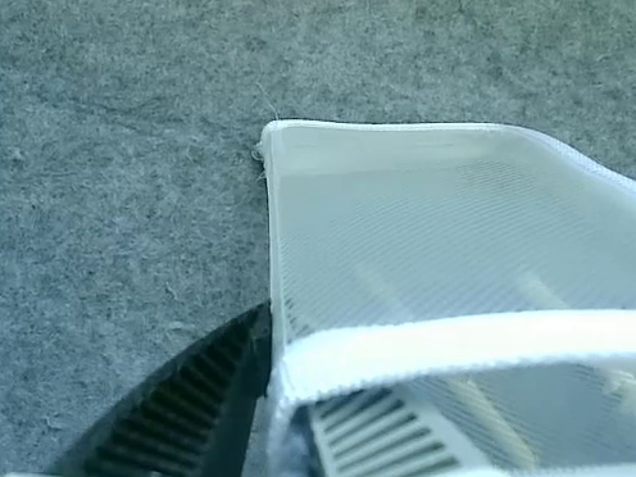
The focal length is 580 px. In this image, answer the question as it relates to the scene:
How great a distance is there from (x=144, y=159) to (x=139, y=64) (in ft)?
0.158

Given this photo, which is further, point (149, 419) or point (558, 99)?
point (558, 99)

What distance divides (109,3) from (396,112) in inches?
6.08

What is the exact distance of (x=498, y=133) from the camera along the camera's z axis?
290 millimetres

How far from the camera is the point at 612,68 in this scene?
0.298m

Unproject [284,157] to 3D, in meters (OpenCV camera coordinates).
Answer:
(-0.017, -0.040, 0.282)

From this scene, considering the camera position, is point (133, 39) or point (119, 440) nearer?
point (119, 440)

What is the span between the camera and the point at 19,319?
274mm

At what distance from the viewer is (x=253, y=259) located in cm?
28.3

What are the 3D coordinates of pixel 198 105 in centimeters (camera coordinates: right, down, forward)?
(-6.0, -6.6, 28.6)

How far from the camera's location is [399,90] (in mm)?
292

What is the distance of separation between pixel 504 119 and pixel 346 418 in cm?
23.5

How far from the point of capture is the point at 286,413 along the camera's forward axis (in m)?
0.098

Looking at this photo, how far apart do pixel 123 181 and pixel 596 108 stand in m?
0.238

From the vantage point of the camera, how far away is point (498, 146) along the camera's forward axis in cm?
28.8

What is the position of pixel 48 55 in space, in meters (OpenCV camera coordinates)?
(-0.135, -0.091, 0.284)

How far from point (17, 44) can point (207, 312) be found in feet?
0.538

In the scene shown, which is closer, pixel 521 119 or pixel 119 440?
pixel 119 440

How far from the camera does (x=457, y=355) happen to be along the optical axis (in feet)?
0.339

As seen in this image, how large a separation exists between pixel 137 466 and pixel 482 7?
0.927 ft

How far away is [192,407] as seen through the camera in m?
0.099
